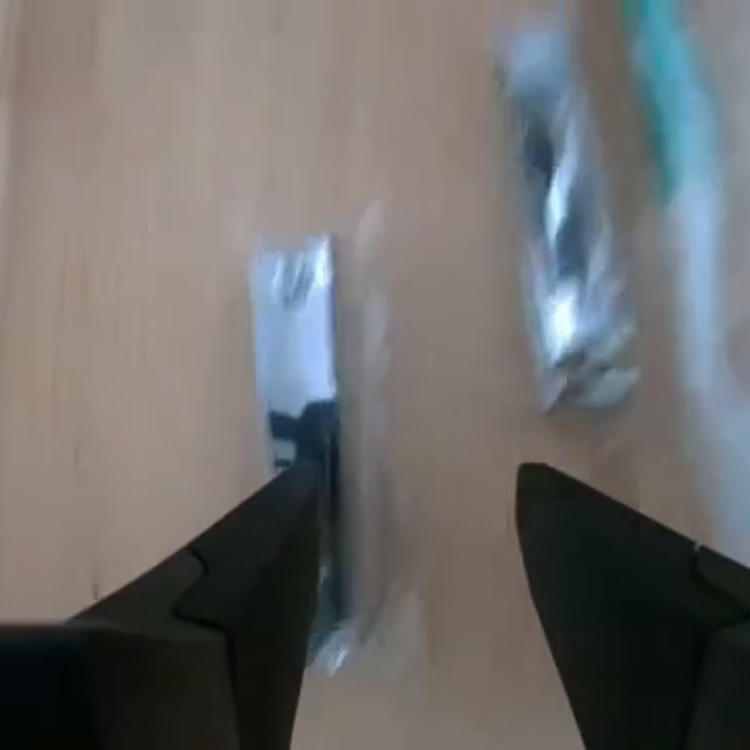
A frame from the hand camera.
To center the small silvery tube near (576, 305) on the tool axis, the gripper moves 2.9 centimetres to the right and 2.7 centimetres up.
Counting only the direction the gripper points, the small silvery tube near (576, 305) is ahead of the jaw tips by 2.4 centimetres.
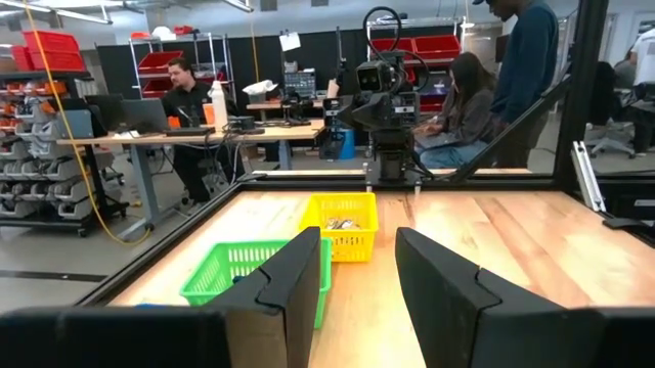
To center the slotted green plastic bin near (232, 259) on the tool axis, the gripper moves 13.8 centimetres to the left and 17.9 centimetres down.
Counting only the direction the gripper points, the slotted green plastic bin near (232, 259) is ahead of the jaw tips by 27.5 centimetres.
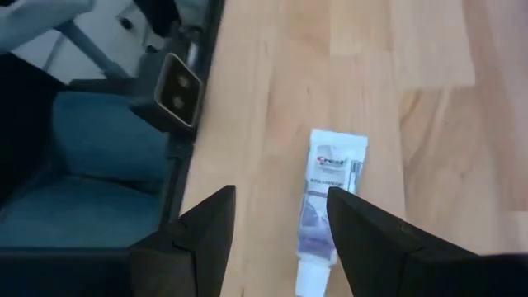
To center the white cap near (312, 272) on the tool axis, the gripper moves 1.6 centimetres to the right and 5.4 centimetres down.
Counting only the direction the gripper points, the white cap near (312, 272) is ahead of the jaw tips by 1.2 centimetres.
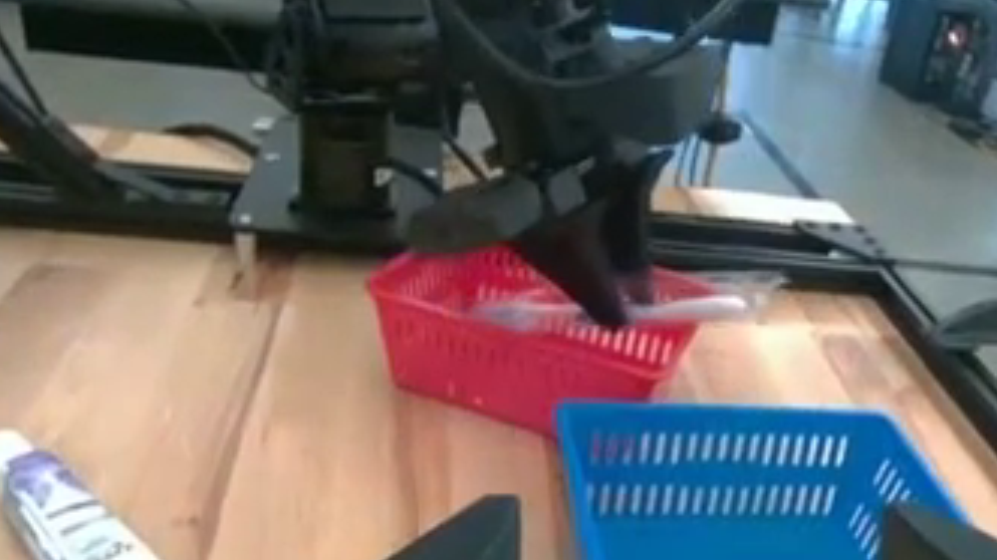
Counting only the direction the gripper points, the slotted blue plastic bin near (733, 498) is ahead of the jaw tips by 29.2 centimetres.
